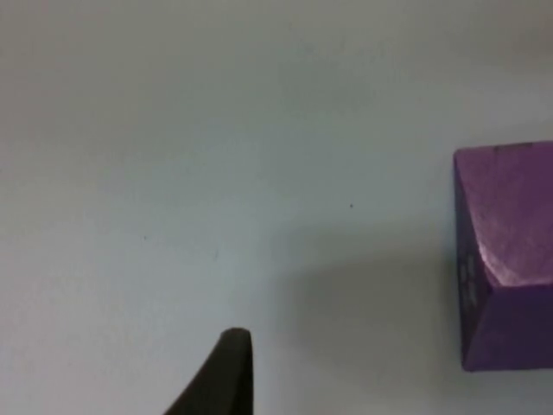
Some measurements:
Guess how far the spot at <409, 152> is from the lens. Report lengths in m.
Approx. 0.145 m.

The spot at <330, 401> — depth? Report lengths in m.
Approx. 0.154 m.

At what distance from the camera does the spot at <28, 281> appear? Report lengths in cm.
Approx. 16.1 cm.

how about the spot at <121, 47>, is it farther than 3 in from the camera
Yes.

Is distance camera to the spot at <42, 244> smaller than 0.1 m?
No.

